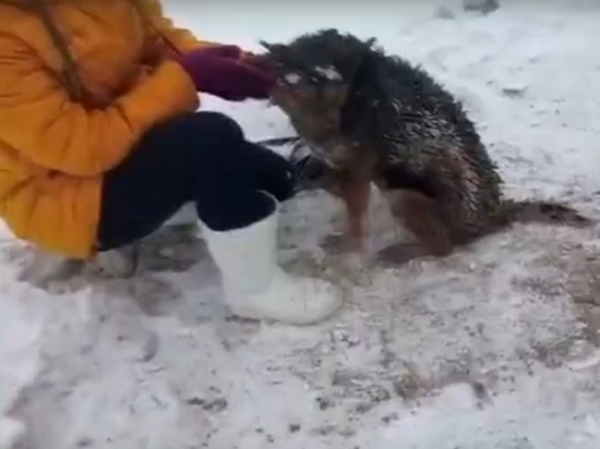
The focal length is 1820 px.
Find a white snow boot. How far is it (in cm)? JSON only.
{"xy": [266, 277], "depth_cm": 390.7}
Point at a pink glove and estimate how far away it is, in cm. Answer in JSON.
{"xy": [226, 73], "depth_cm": 403.0}
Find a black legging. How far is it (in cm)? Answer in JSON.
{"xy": [190, 178], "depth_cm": 387.1}
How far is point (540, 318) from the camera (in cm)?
385.5
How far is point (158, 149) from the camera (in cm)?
384.4
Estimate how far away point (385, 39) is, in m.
5.044
